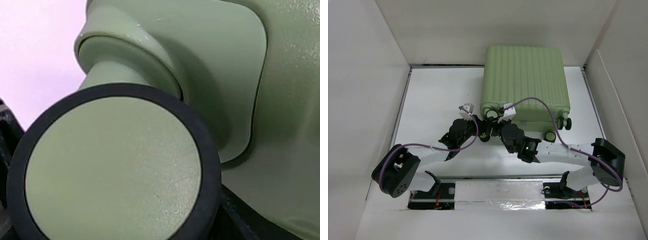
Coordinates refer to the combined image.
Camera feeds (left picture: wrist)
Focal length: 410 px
- Checking: how far is the green-and-black wheel seen at 113,186 from my camera right now?
- 10.0 cm.
- Estimate the distance from the camera to the spot at 175,23.
- 12.3 cm.
- How far off is the spot at 65,131 from whoever took this picture?
- 10.9 cm.
- Need depth of the spot at 16,34 from the camera.
- 52.2 cm.
- Work out how far the spot at 163,82 is from the camera's viewpoint.
- 13.4 cm.
